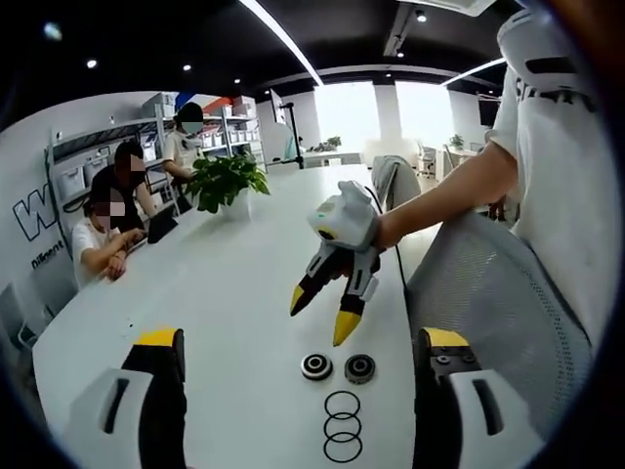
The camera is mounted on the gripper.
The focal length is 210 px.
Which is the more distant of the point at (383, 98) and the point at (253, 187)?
The point at (383, 98).
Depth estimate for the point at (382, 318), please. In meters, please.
0.31 m.
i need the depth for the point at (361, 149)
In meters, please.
5.08 m.
